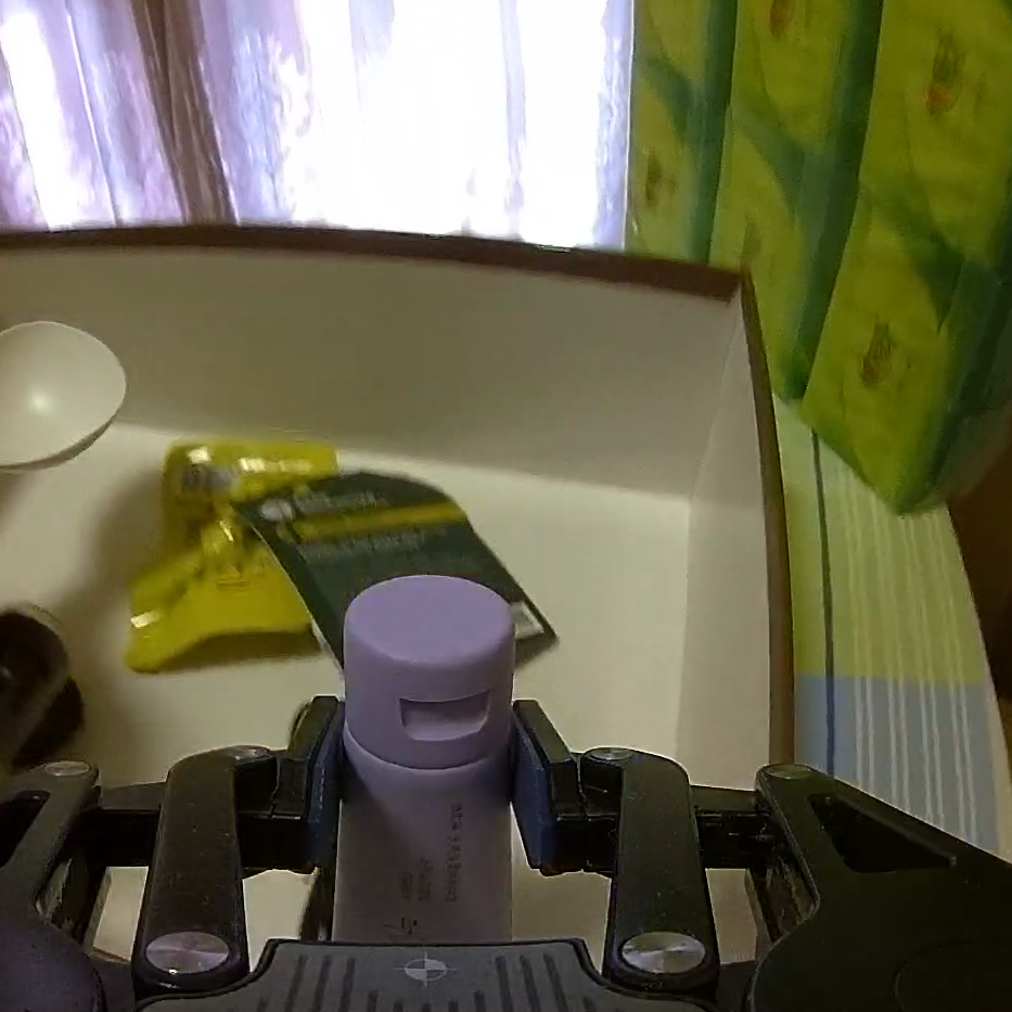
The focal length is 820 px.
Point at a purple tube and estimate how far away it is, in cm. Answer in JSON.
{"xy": [428, 652], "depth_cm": 10.6}
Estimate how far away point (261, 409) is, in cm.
36.0
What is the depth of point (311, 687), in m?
0.295
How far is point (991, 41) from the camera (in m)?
0.185
